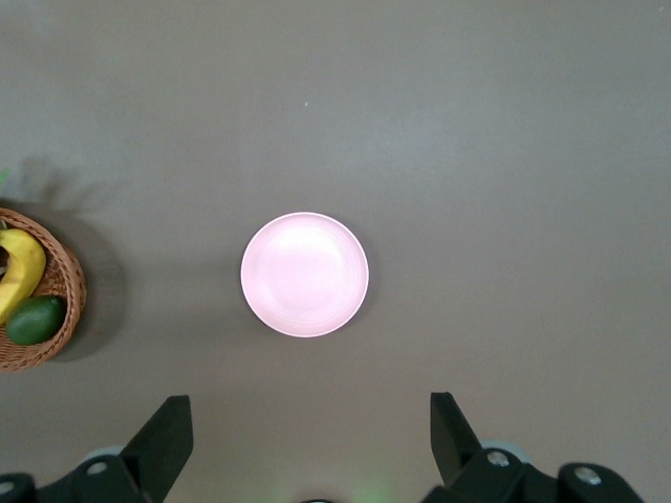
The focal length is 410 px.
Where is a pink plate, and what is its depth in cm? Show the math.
Location: (304, 276)
Opposite edges: (240, 274), (369, 274)
Apparent size = 369 - 240 = 129 px
True size ≈ 19.9 cm
Depth = focal length * true size / apparent size = 410 * 19.9 / 129 = 63.2 cm
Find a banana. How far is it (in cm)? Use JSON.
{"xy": [19, 276], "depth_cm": 58.9}
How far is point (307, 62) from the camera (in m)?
0.60
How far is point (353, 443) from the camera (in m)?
0.69
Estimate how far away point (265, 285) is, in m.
0.64
